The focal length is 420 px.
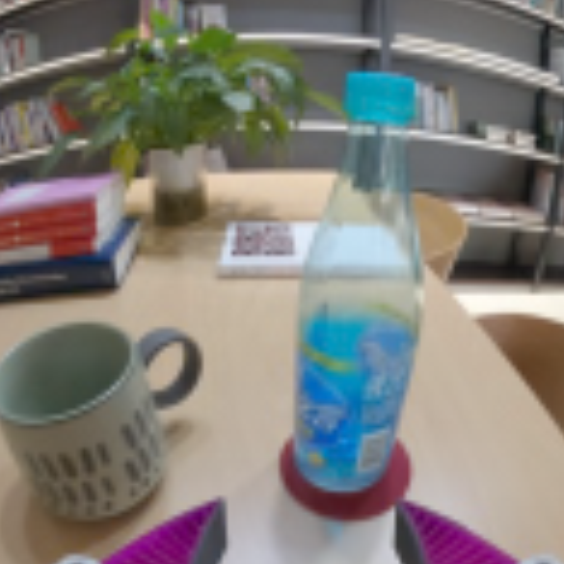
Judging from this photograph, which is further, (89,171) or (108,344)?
(89,171)

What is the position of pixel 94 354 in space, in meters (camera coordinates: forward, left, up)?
(0.250, 0.122, -0.043)

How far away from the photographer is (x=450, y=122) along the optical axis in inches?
74.25

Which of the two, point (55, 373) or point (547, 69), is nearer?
point (55, 373)

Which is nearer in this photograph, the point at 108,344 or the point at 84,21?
the point at 108,344

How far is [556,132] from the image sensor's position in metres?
1.89

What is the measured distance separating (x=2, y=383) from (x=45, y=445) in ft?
0.21

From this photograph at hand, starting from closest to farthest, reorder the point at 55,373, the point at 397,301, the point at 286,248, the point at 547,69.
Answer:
the point at 397,301, the point at 55,373, the point at 286,248, the point at 547,69

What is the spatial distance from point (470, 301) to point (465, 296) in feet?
0.19

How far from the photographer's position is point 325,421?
208 mm

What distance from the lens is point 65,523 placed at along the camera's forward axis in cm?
20.5

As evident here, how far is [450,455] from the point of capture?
25.9cm

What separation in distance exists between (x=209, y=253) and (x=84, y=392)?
35.2cm

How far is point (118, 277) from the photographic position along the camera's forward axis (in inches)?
18.89

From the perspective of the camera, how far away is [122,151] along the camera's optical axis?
0.78 meters

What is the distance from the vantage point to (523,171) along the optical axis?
2177 mm

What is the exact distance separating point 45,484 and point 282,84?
0.58 meters

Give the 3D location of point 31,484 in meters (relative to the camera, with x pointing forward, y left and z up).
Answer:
(0.190, 0.148, -0.110)

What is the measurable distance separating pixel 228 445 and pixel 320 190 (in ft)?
2.44

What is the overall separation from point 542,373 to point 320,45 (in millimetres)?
1805

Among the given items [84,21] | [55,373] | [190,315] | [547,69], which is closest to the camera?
[55,373]

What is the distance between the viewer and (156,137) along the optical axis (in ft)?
2.03

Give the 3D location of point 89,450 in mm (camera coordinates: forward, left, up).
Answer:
(181, 97, -80)
